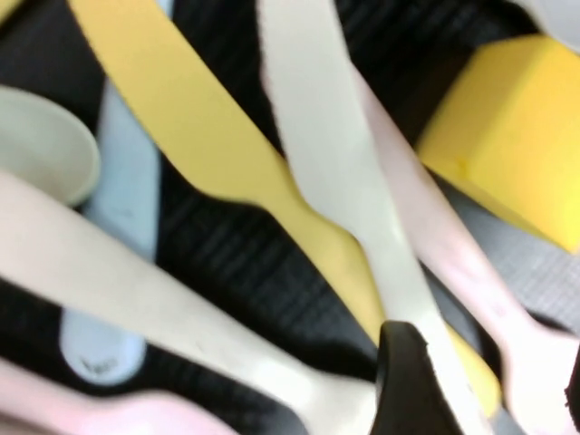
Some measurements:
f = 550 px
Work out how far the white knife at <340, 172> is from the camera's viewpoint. About 13.2 cm
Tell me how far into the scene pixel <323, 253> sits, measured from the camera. About 14.2 cm
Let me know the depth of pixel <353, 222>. About 13.6 cm
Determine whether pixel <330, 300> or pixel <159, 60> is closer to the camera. Pixel <159, 60>
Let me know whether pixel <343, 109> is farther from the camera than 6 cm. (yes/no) Yes
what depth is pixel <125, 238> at About 13.6 cm
